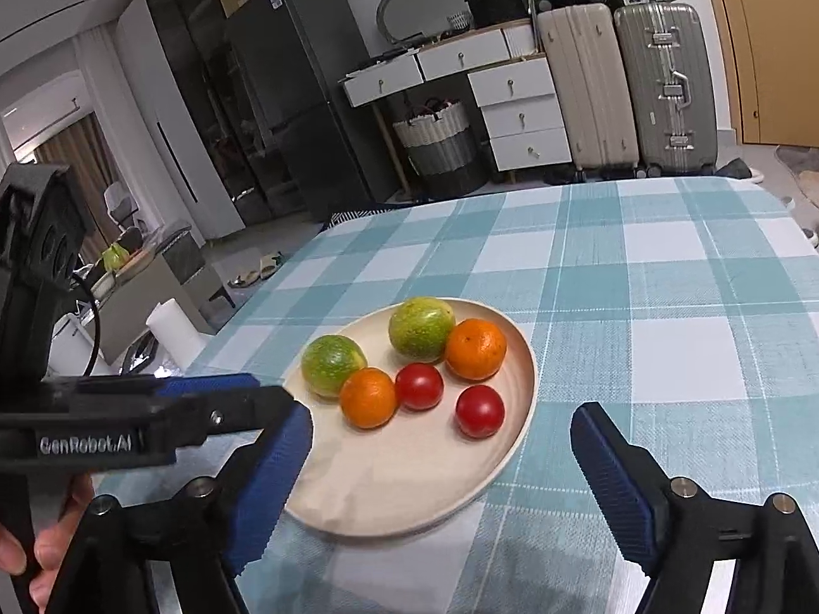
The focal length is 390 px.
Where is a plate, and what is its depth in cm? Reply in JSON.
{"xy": [393, 480], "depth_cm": 22.0}
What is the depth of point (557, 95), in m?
1.352
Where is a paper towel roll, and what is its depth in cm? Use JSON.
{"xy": [168, 323], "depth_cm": 55.4}
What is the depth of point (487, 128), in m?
1.686
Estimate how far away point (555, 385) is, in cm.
24.2
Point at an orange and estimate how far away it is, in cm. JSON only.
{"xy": [478, 345], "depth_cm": 24.8}
